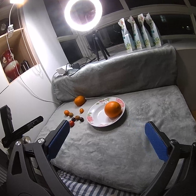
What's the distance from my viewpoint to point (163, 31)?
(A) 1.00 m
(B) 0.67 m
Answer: B
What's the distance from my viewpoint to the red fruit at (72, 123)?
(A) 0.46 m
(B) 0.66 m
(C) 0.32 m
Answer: A
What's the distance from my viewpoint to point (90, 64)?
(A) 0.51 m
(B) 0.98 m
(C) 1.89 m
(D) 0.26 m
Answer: A
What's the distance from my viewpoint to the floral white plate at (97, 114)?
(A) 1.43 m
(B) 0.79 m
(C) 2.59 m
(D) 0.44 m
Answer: D
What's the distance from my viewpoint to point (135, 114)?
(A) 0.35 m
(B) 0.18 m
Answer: A
